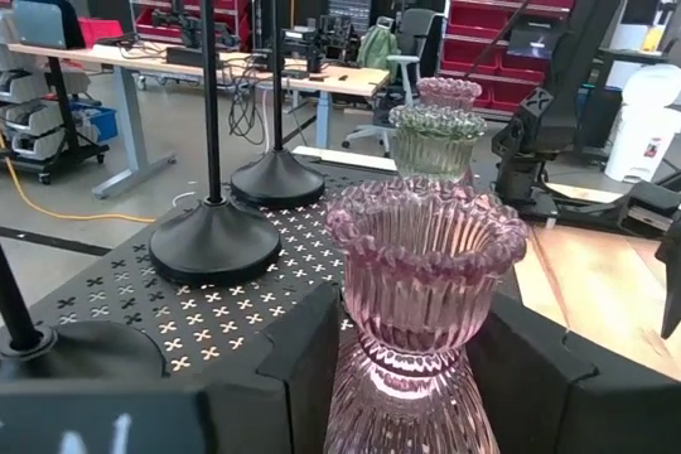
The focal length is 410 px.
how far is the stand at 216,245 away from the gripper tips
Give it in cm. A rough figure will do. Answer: 13 centimeters, roughly.
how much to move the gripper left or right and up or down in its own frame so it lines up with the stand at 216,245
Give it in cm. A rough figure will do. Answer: Shift 8 centimeters left and 2 centimeters down.
